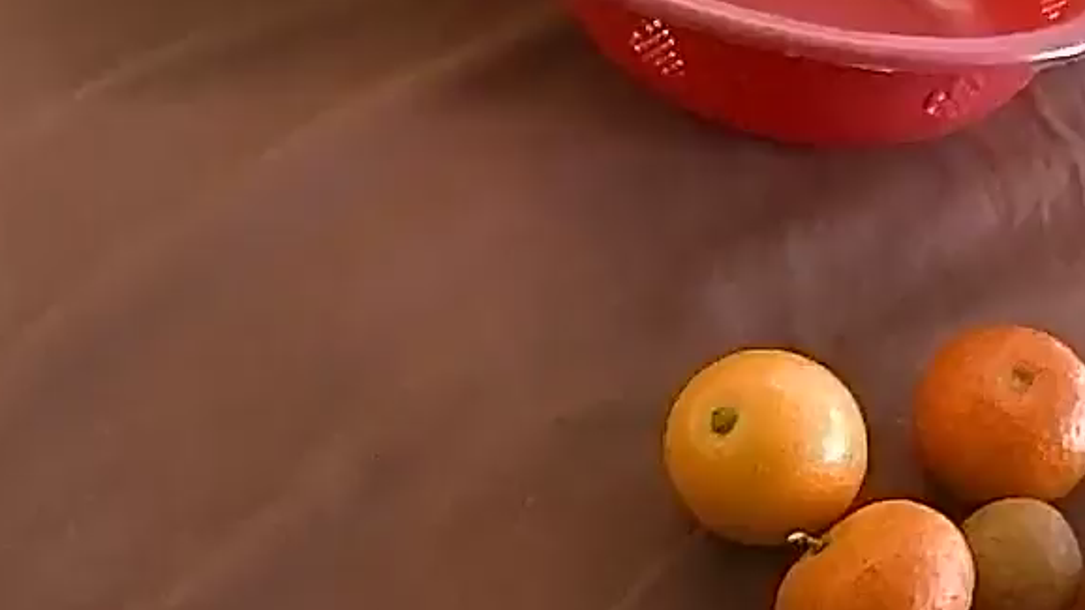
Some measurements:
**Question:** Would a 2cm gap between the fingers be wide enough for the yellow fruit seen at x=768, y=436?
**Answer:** No

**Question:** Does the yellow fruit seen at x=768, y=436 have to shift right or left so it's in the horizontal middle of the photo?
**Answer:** left

